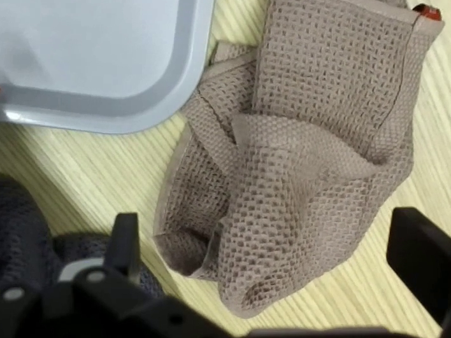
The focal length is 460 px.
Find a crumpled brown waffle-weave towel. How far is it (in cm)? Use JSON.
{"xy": [332, 61], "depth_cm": 26.1}
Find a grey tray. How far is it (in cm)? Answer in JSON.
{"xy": [20, 28], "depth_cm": 28.3}
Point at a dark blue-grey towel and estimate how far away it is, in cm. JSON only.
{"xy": [14, 225], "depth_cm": 28.9}
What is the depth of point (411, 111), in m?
0.277
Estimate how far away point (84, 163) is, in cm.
31.9
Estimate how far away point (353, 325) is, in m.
0.377
